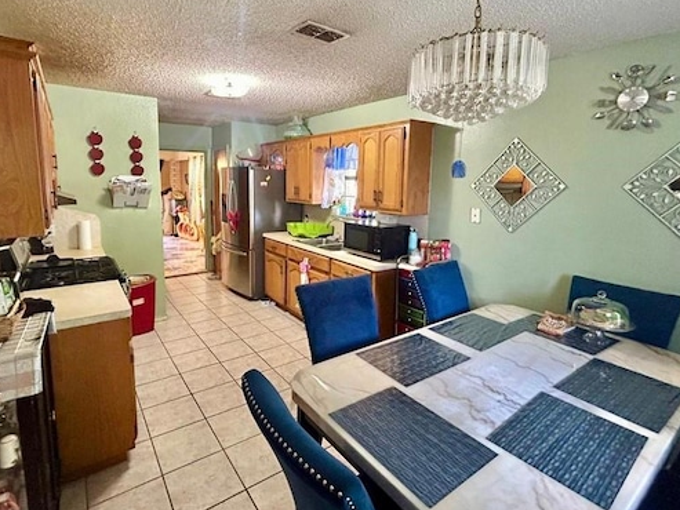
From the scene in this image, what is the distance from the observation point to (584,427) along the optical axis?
4.15 feet

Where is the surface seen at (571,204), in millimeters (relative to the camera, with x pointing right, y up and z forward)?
(1537, 347, 2416)

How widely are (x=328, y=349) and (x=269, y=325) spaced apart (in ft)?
7.05

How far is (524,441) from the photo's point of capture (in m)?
1.19

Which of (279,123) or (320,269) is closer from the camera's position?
(320,269)

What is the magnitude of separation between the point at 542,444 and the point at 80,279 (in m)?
2.61

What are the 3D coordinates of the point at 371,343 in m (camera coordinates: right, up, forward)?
(0.17, -0.49, 2.08)

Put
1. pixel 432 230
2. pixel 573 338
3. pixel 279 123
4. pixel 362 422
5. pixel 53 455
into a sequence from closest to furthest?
pixel 362 422 → pixel 53 455 → pixel 573 338 → pixel 432 230 → pixel 279 123

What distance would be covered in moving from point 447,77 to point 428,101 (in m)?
0.16

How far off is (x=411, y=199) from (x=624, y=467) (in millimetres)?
2352

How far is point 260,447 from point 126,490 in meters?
0.69

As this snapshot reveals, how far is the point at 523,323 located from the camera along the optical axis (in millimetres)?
2182

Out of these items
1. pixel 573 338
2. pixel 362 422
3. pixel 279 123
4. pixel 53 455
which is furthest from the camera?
pixel 279 123

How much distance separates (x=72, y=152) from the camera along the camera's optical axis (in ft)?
10.4

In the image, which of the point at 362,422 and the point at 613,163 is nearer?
the point at 362,422

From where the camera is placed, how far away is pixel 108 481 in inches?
74.7

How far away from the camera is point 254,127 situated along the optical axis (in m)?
5.05

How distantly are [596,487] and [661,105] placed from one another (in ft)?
6.86

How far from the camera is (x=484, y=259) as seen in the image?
2966mm

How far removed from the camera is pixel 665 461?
1.15 meters

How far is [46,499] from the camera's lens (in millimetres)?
1399

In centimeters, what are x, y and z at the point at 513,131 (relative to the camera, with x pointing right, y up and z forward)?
(129, 93, 265)

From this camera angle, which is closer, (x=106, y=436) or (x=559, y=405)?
(x=559, y=405)
